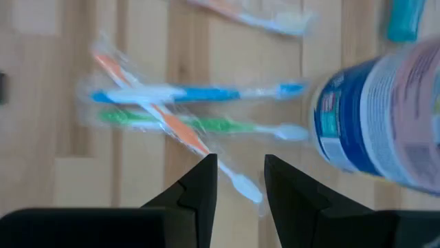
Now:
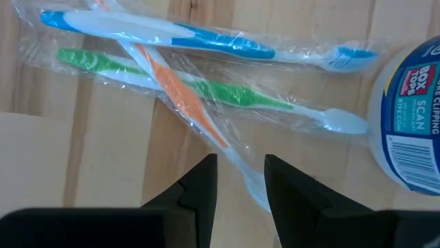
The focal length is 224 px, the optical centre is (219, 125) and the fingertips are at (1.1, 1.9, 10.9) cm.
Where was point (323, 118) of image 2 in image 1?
[278, 132]
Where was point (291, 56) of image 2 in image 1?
[251, 94]
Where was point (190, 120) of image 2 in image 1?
[190, 146]
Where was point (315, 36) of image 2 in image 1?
[265, 78]
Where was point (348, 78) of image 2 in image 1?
[292, 102]
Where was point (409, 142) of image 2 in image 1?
[330, 141]
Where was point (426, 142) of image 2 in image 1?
[337, 140]
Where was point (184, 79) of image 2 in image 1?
[183, 120]
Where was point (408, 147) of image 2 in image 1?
[331, 144]
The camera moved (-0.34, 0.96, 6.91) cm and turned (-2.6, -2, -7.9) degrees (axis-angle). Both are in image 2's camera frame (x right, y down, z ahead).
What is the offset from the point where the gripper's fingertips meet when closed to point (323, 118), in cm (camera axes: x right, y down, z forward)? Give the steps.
In image 1: (278, 132)
Lens distortion: small
Corrected for the turn = (278, 132) rotated by (2.6, 2, 7.9) degrees = (286, 131)
Shift in x = 286 - 323 = -37 px
Pixels from centre = 286 - 219 = 67 px
Depth = (focal length * move right - pixels from centre * move ahead) / shift = (224 * (-0.34) - 67 * 6.91) / (-37) = (-76.16 - 462.97) / (-37) = -539.13 / (-37) = 14.6 cm
Right of the camera = (x - centre x) * depth / focal length = (323 - 219) * 14.6 / 224 = 6.8 cm
Down from the camera = (y - centre y) * depth / focal length = (118 - 125) * 14.6 / 224 = -0.5 cm
Offset = (right, down, depth) - fingertips = (6.8, -0.5, 14.6) - (1.1, 1.9, 10.9) = (5.7, -2.4, 3.7) cm
Would the fingertips close on that exact spot? no
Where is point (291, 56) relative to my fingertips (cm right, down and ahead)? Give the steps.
In image 1: (251, 94)
Lens distortion: small
Corrected for the turn = (251, 94) rotated by (2.6, 2, 7.9) degrees = (264, 89)
Shift in y = 89 - 56 = 33 px
Pixels from centre = 89 - 125 = -36 px
Depth = (focal length * move down - pixels from centre * move ahead) / shift = (224 * 0.96 - (-36) * 6.91) / 33 = (215.04 - (-248.76)) / 33 = 463.8 / 33 = 14.1 cm
Right of the camera = (x - centre x) * depth / focal length = (291 - 219) * 14.1 / 224 = 4.5 cm
Down from the camera = (y - centre y) * depth / focal length = (56 - 125) * 14.1 / 224 = -4.3 cm
Offset = (right, down, depth) - fingertips = (4.5, -4.3, 14.1) - (1.1, 1.9, 10.9) = (3.4, -6.2, 3.2) cm
Would the fingertips close on that exact spot? no
